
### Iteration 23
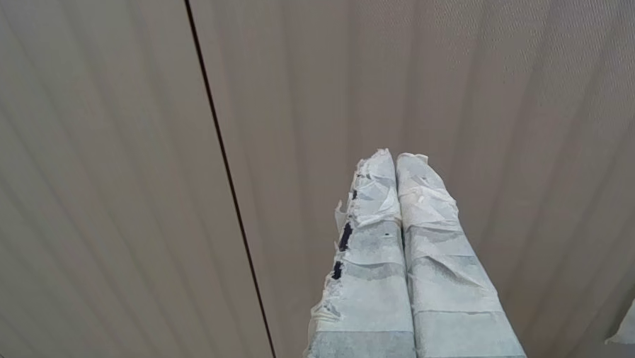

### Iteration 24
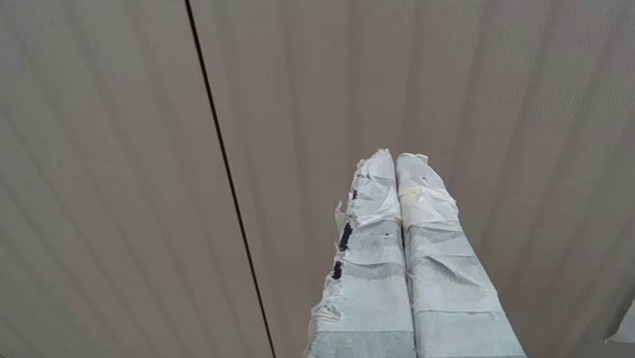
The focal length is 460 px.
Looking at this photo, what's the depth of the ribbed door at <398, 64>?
Relative to the camera, the ribbed door at <398, 64> sits at a depth of 340 millimetres.

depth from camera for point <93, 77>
The distance from the camera to point <93, 77> is 378 millimetres.

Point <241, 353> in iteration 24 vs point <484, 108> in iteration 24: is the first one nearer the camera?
No

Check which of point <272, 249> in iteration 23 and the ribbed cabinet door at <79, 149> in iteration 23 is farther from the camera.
Measured from the camera, the farther of point <272, 249> in iteration 23 and the ribbed cabinet door at <79, 149> in iteration 23 is point <272, 249> in iteration 23.

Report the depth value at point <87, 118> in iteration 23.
By my estimate, point <87, 118> in iteration 23 is 405 millimetres from the camera.

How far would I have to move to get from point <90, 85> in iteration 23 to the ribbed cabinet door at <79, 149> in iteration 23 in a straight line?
The distance from point <90, 85> in iteration 23 to the ribbed cabinet door at <79, 149> in iteration 23 is 73 millimetres.

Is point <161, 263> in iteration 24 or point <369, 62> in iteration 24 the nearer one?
Of point <369, 62> in iteration 24 and point <161, 263> in iteration 24, the one nearer the lens is point <369, 62> in iteration 24.

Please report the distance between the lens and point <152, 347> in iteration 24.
Point <152, 347> in iteration 24 appears at a camera distance of 665 millimetres.

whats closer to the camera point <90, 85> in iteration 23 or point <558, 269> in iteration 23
Comparing point <90, 85> in iteration 23 and point <558, 269> in iteration 23, the smaller distance from the camera belongs to point <90, 85> in iteration 23.

